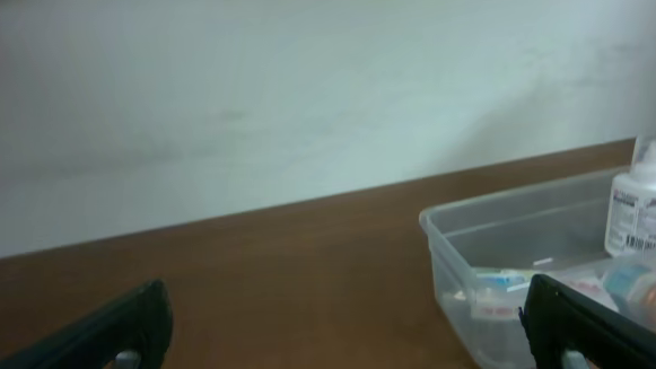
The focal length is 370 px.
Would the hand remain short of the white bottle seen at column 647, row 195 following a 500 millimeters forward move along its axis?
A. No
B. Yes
A
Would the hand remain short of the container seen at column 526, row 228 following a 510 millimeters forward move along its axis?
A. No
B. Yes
A
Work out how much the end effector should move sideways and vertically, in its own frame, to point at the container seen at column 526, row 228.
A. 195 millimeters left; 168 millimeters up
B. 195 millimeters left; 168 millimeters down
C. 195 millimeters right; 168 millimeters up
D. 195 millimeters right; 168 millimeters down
D
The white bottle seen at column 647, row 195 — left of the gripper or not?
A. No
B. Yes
A
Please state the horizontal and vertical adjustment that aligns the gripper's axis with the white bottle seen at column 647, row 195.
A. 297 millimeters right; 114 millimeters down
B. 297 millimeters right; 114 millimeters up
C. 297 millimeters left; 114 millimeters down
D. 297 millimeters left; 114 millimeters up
A
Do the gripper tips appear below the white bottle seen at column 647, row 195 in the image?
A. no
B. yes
B
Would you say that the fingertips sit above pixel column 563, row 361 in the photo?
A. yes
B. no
A
